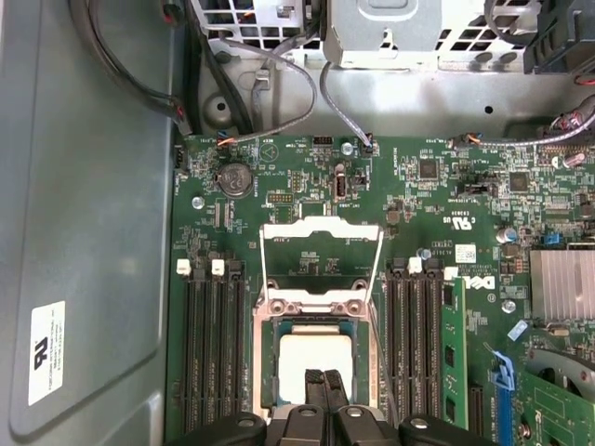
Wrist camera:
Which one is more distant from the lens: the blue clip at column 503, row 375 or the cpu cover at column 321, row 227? the blue clip
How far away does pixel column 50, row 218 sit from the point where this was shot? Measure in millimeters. about 122 millimeters
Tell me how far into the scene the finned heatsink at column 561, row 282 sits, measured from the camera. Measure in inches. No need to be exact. about 9 inches
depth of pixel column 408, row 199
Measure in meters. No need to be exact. about 0.23 meters
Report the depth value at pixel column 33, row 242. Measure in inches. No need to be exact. about 5 inches
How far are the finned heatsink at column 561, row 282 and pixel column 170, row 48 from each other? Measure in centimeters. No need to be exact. about 28 centimeters
